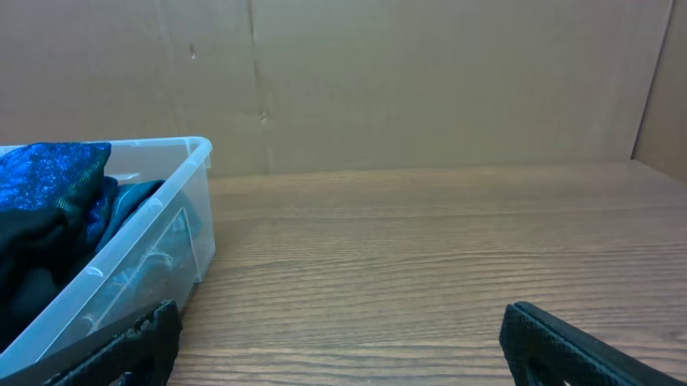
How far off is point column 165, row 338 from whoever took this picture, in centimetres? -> Roughly 8.8 cm.
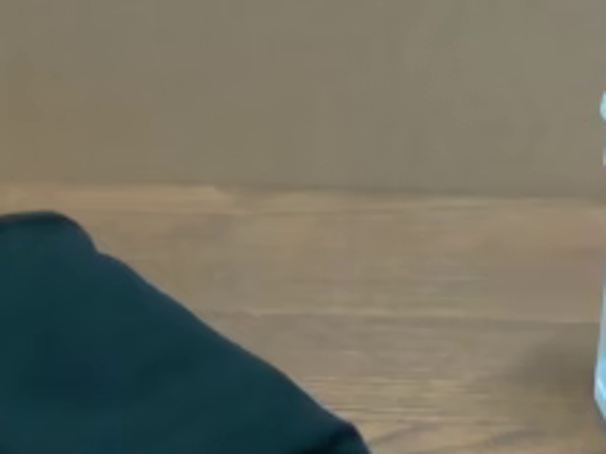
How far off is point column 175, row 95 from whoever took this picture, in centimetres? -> Roughly 60.4 cm.
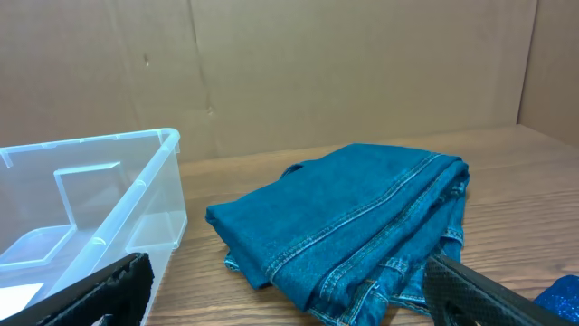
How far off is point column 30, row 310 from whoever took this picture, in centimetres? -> Roughly 5.9 cm.
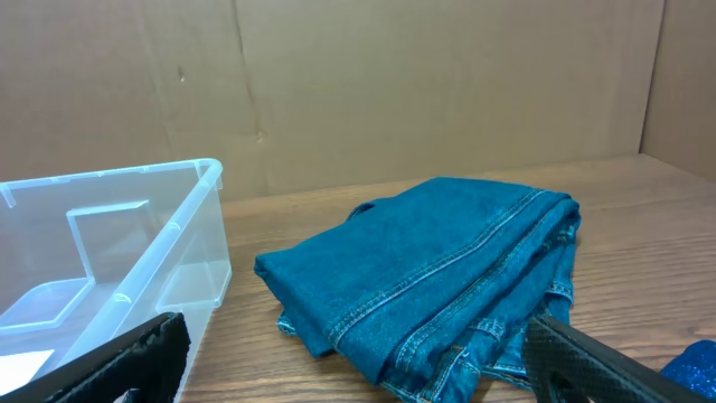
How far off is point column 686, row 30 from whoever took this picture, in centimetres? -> Roughly 55.3 cm.
